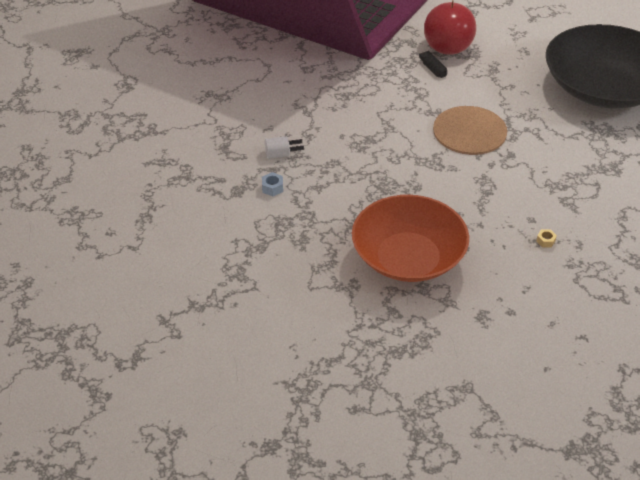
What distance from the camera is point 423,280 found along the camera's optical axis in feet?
3.487

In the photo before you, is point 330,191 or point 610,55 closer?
point 330,191

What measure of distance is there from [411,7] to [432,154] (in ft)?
1.053

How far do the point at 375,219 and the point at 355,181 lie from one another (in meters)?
0.094

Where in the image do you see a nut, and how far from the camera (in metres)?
(272, 180), 1.204 metres

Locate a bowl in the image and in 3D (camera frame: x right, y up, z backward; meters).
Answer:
(410,237), at (0.105, 0.003, -1.136)

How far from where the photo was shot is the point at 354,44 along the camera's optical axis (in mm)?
1362

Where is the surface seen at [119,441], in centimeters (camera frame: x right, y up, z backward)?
(-19.5, -19.6, -95.1)

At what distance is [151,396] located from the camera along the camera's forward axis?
3.242 feet

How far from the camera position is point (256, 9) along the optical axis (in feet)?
4.637

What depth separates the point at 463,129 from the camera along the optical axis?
4.175 feet

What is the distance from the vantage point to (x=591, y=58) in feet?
4.496

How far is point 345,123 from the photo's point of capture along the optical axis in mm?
1289

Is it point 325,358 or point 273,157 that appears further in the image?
point 273,157

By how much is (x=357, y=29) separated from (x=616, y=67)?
1.207ft

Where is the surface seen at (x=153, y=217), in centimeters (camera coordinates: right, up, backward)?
(-19.9, 2.7, -116.9)

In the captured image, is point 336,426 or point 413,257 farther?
point 413,257

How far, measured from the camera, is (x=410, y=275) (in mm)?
1095

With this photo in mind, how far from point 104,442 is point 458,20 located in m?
0.751
